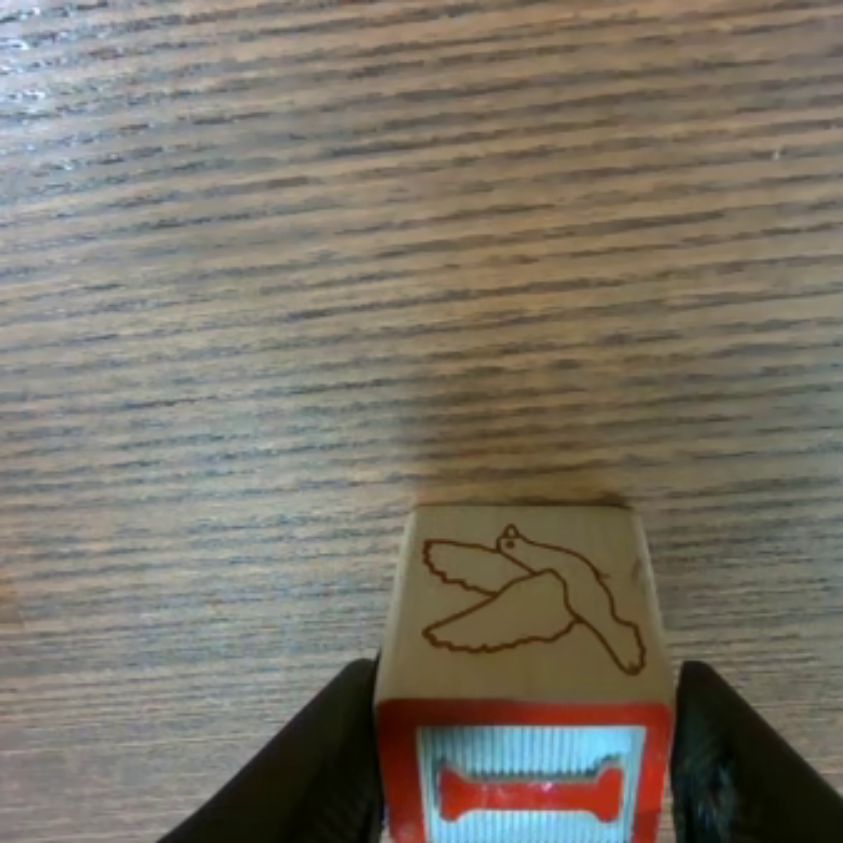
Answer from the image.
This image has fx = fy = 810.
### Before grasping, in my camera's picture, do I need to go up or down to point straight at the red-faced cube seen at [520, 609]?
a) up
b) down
a

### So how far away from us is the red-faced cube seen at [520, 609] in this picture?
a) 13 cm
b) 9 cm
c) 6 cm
b

